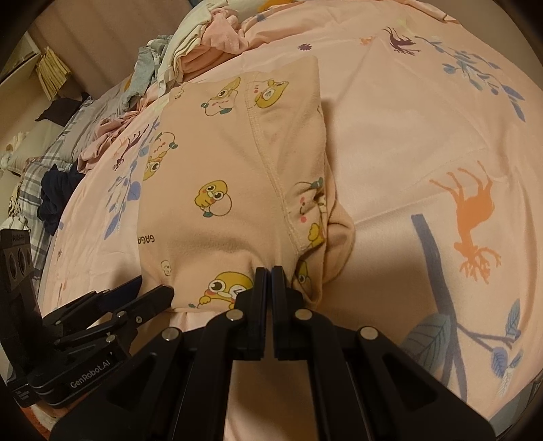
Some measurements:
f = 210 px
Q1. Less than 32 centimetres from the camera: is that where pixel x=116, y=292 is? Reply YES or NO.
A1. YES

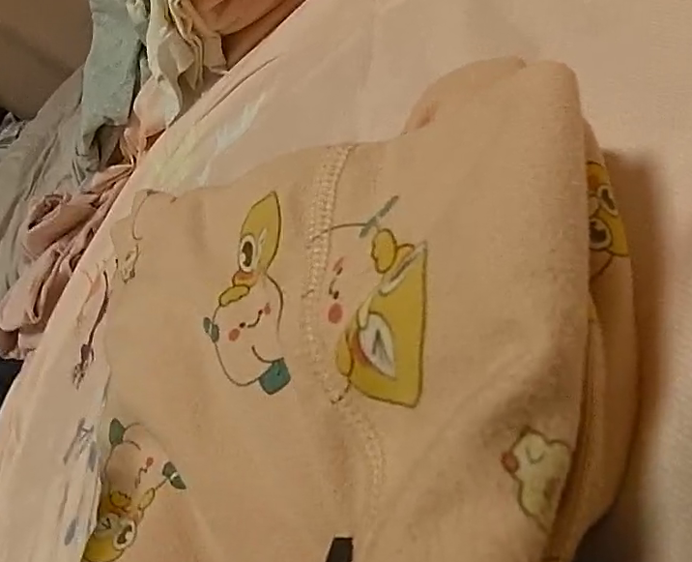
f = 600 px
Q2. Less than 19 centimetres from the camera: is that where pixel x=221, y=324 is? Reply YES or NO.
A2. YES

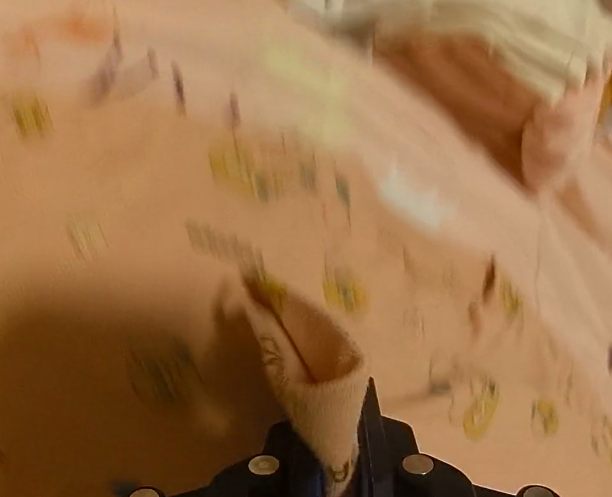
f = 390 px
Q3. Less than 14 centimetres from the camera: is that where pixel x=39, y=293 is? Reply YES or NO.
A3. YES

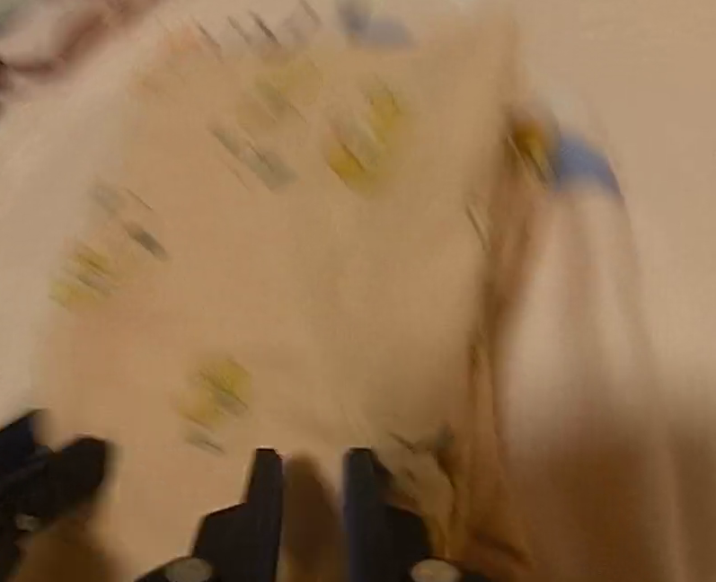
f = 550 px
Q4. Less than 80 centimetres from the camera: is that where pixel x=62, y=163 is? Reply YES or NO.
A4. YES

